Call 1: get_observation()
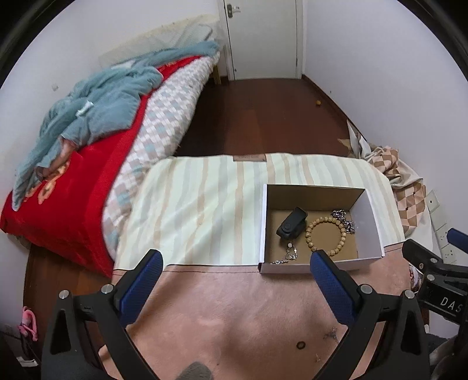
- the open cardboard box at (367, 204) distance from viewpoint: 24cm
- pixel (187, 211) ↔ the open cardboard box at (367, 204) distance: 32cm
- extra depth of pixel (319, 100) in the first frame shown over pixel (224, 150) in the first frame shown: 35cm
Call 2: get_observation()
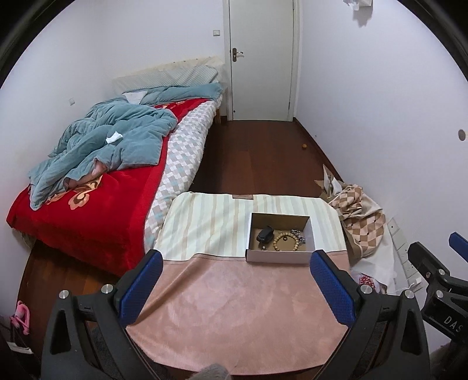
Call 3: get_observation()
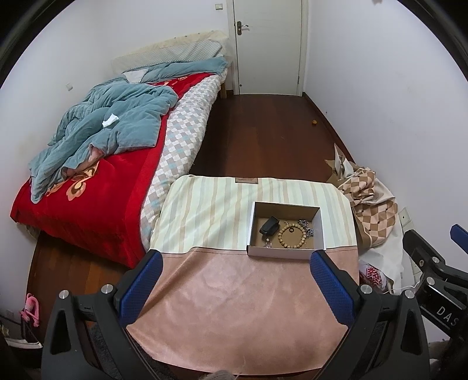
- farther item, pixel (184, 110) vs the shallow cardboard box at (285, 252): pixel (184, 110)
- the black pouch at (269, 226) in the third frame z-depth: 43cm
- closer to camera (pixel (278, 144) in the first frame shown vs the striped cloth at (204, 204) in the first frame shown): the striped cloth at (204, 204) in the first frame shown
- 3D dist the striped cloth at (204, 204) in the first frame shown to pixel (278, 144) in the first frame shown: 93cm
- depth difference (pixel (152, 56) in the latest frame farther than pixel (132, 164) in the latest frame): 92cm
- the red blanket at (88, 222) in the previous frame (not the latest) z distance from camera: 50cm
